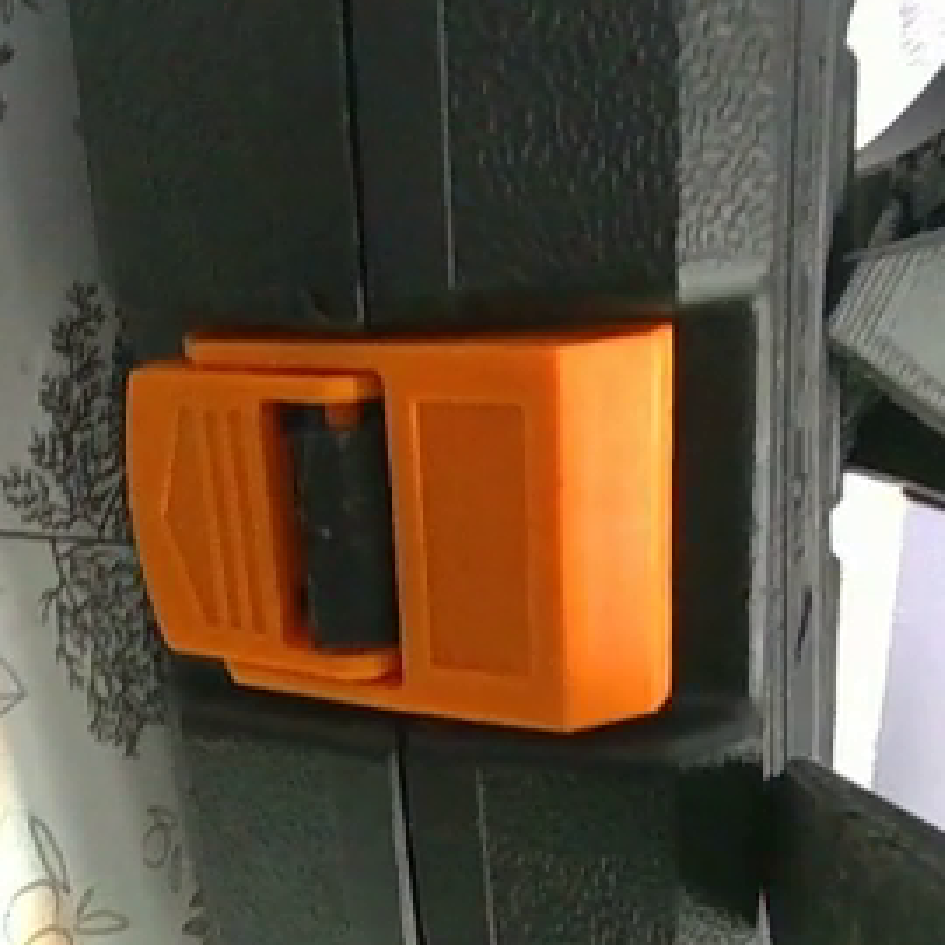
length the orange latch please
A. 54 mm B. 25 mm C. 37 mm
A
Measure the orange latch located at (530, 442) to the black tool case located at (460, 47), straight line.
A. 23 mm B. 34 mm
B
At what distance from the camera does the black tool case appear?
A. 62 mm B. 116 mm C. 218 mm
B
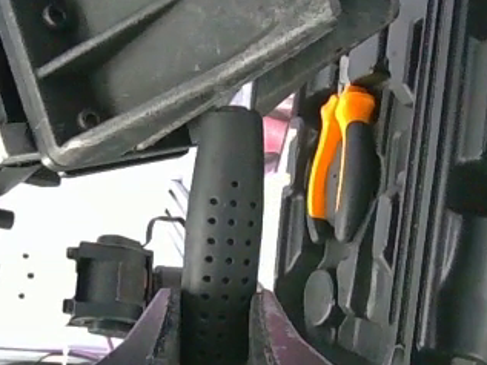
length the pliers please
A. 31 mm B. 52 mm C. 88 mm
C
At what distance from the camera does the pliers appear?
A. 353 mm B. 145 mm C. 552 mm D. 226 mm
A
